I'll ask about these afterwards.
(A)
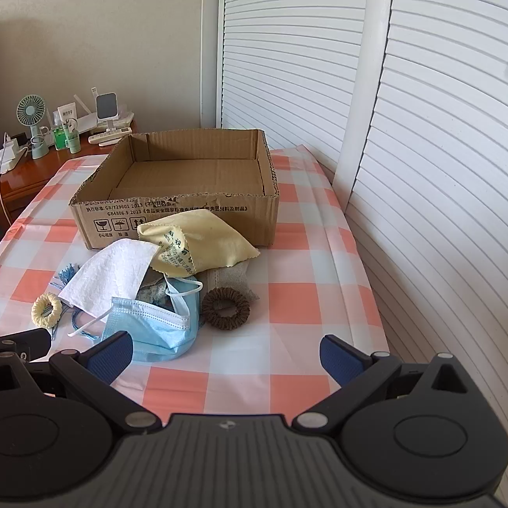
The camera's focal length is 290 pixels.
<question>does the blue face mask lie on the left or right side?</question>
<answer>Left</answer>
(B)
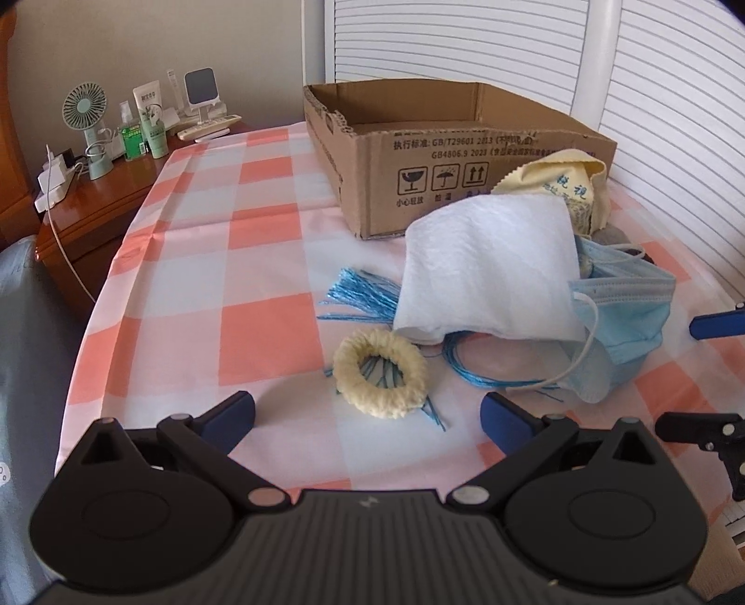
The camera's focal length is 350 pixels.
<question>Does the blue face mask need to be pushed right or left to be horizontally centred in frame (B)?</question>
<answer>Left</answer>
